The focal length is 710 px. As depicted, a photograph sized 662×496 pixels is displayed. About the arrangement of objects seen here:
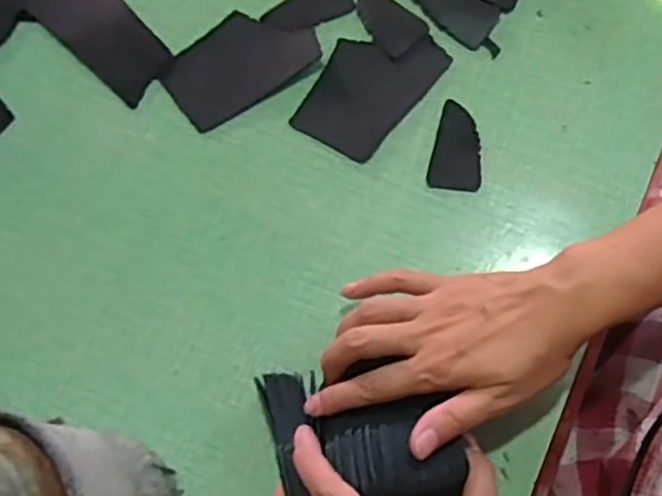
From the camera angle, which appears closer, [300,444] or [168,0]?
[300,444]

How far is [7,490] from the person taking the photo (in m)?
0.323

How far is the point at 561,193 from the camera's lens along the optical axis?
46.3 centimetres

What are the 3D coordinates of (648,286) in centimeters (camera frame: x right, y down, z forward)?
(17.2, 2.1, 35.9)

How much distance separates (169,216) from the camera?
51.6 cm

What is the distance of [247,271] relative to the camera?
49.0 centimetres

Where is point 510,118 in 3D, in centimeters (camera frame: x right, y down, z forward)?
(12.7, -9.3, 48.9)

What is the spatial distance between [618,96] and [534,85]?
0.060m

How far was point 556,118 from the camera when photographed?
482 millimetres

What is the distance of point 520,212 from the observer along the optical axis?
46.5 cm

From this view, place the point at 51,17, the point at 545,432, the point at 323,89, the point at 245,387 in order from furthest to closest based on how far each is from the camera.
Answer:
1. the point at 51,17
2. the point at 323,89
3. the point at 245,387
4. the point at 545,432

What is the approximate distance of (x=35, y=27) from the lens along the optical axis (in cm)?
57.8

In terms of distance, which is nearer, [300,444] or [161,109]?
[300,444]

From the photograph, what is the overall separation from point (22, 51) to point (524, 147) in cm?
37.1

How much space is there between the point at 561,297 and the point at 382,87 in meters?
0.220

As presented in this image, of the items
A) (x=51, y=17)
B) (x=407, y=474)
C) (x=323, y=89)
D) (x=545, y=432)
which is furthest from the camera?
(x=51, y=17)

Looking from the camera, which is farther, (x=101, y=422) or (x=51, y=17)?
(x=51, y=17)

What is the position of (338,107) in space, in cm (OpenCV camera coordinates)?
(0.7, -10.0, 51.6)

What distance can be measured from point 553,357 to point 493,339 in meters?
0.035

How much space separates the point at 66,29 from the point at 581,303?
429 millimetres

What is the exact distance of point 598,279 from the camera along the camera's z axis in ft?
1.203

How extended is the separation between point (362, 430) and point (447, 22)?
0.301 meters

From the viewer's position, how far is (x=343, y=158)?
0.503 meters
